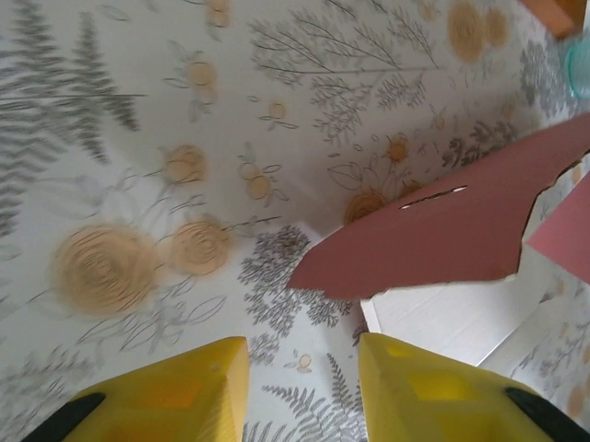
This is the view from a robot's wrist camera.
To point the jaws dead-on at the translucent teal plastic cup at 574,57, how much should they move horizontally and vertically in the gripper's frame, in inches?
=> Shift 10.5 in right and 2.5 in up.
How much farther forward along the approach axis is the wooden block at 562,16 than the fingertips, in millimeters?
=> Looks like 296 mm.
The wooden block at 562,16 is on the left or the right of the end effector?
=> Right, as far as I can tell.
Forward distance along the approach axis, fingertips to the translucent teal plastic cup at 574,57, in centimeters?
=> 31.5 cm ahead.
